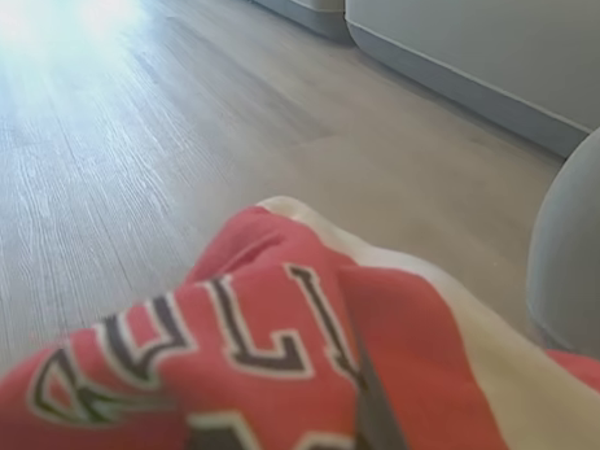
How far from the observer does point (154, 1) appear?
245.1cm

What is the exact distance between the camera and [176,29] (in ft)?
6.971

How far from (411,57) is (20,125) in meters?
0.936

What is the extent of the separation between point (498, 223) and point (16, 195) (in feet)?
2.913

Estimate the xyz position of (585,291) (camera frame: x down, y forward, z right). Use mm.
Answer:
(65, 621, 280)

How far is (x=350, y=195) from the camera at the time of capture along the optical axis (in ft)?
3.761

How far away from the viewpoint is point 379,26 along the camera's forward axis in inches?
61.85

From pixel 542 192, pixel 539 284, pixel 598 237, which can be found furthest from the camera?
pixel 542 192

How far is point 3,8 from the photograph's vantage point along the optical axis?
2.508m

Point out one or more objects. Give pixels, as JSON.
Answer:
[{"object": "clothing", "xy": [215, 378]}]

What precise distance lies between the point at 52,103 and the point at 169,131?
1.270 feet

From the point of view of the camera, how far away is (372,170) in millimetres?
1217

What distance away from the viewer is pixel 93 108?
5.149 feet

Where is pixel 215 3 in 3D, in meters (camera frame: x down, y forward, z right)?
(-0.826, 2.362, -0.315)

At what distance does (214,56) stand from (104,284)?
1070mm

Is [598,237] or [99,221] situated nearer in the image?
[598,237]

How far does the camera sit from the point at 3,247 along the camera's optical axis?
107.4 centimetres

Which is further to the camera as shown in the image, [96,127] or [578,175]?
[96,127]
